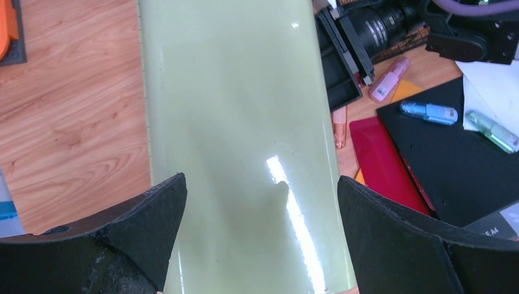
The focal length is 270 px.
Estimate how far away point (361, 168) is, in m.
0.393
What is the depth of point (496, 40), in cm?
25.1
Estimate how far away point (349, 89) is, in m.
0.294
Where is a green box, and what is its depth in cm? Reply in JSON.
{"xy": [238, 92], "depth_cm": 21.5}
